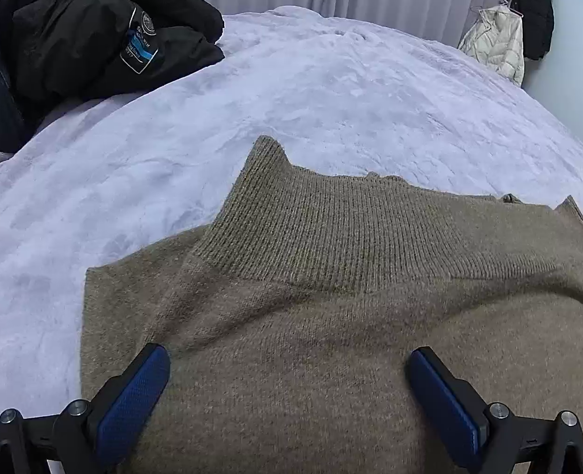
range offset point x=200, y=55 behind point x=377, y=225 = 18.0 centimeters
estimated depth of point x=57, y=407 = 7.5 centimeters
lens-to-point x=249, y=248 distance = 12.5 centimeters
